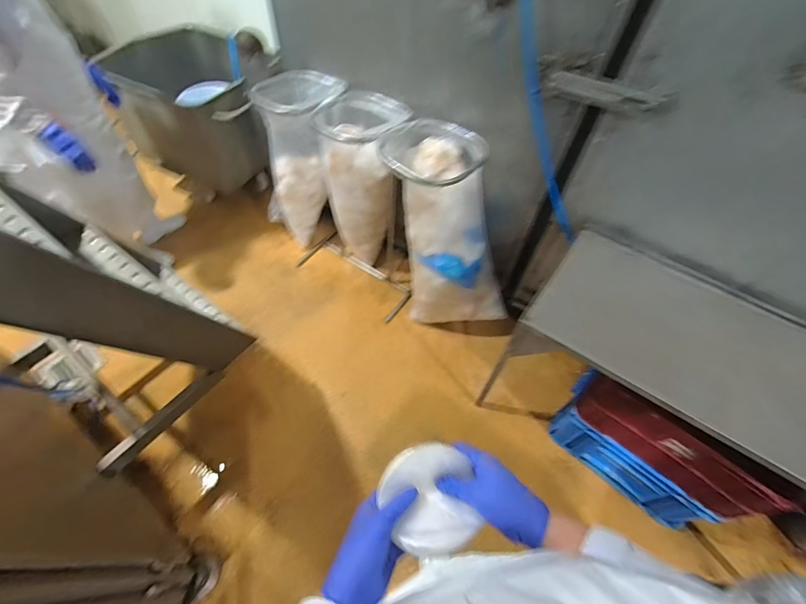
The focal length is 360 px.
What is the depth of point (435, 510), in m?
0.399
